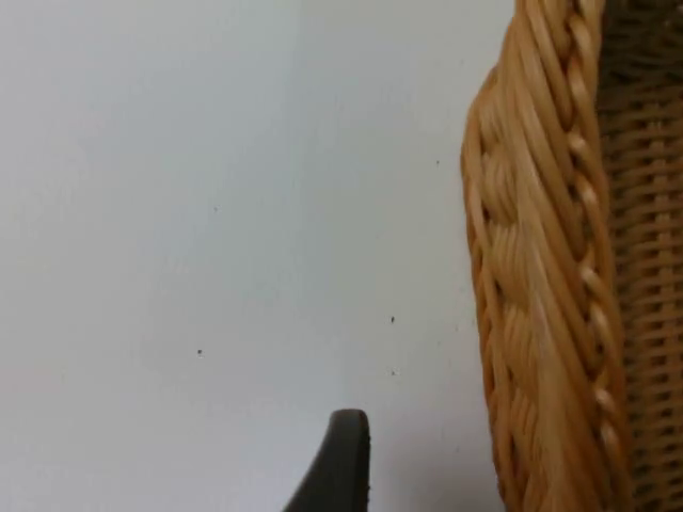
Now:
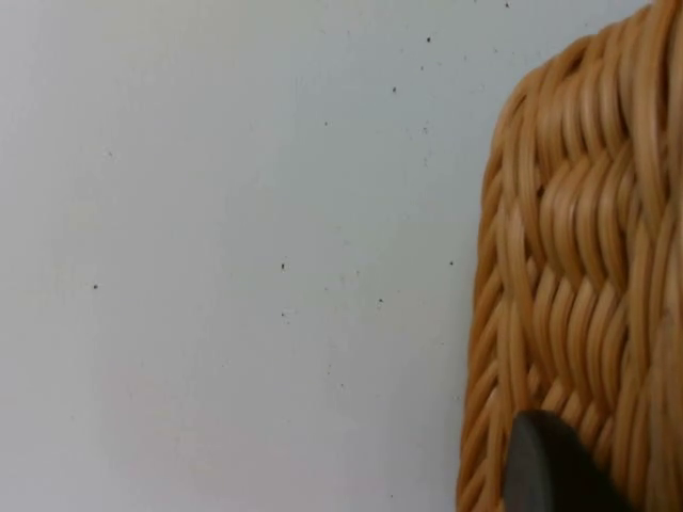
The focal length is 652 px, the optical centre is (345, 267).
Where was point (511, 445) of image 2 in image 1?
on the gripper
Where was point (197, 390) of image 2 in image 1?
hidden
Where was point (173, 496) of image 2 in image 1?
out of view
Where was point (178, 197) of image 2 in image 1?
[316, 247]
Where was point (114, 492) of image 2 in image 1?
out of view
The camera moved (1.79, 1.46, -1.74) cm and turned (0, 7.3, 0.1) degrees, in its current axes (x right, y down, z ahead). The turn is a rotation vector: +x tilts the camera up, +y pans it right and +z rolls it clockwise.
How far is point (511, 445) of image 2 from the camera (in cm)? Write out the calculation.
In image 1: it moves with the camera, so can't triangulate
Depth ≈ 11.9 cm
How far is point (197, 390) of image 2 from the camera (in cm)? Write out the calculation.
In image 1: hidden, so can't triangulate
Depth ≈ 18.7 cm
